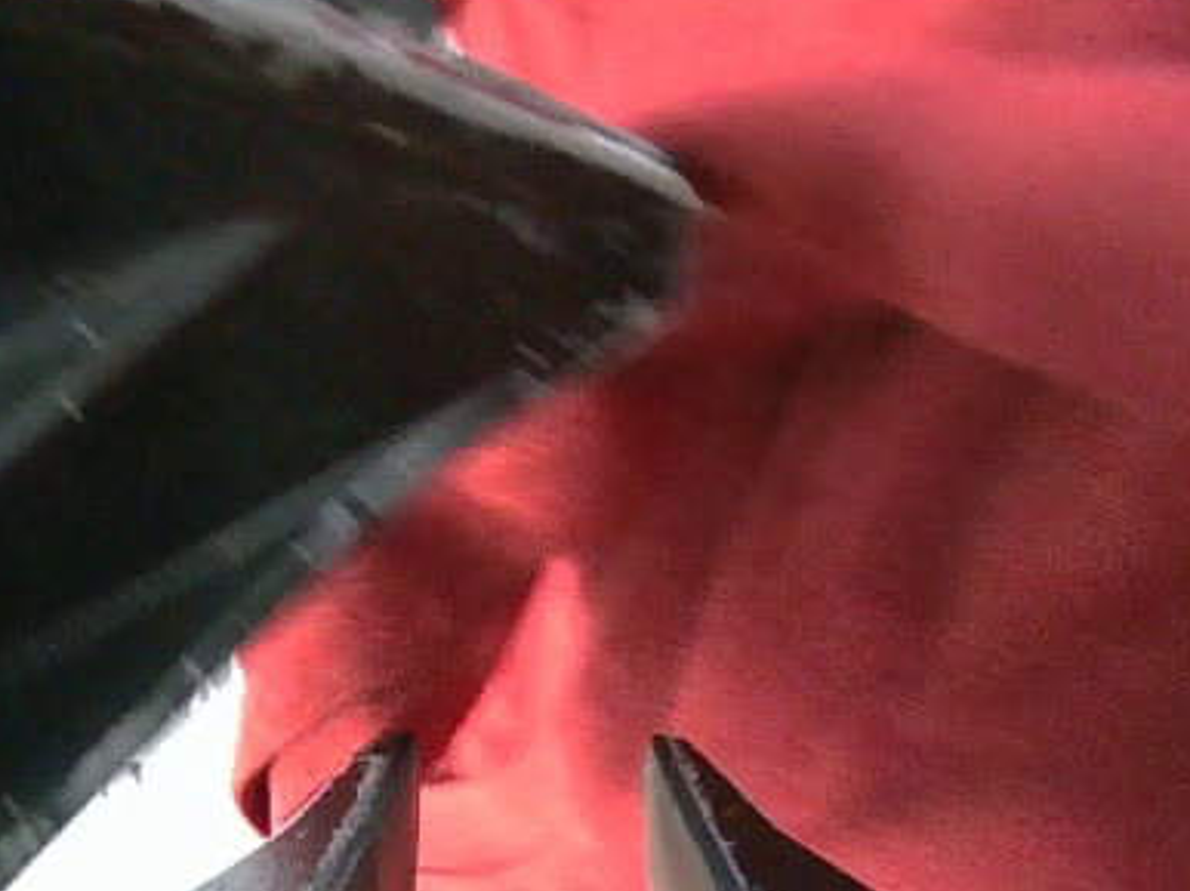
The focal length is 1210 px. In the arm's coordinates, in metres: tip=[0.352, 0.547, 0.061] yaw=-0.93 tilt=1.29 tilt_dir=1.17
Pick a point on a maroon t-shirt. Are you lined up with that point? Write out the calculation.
Maroon t-shirt: pixel (1040, 504)
Spot straight below the gripper: (779, 760)
Offset right in the image ≈ 0.047 m
Offset up in the image ≈ 0.028 m
Image right, in the arm's axes = (cos(yaw), sin(yaw)) = (cos(-0.93), sin(-0.93)) = (0.598, -0.802)
Image up, in the arm's axes = (-sin(yaw), cos(yaw)) = (0.802, 0.598)
Move = offset right × image right + offset up × image up = 0.047 × (0.598, -0.802) + 0.028 × (0.802, 0.598) = (0.051, -0.021) m
Goal = tip + move = (0.352, 0.547) + (0.051, -0.021) = (0.403, 0.526) m
Length of the move = √(0.051² + (-0.021)²) = 0.055 m
Lined up (within 0.02 m)? 0.055 ≥ 0.02, so no
